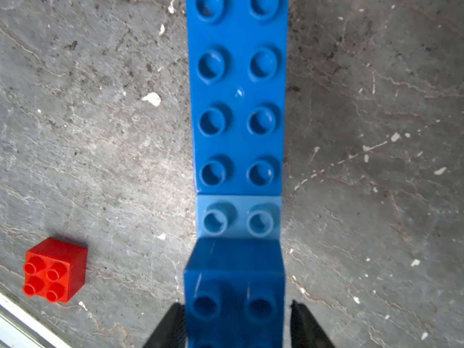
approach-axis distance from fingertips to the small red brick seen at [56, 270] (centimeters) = 5.8
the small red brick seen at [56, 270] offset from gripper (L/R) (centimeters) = 12.6 left
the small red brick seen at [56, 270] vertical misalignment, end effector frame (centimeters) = 4.1 down
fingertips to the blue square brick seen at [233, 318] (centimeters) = 1.5
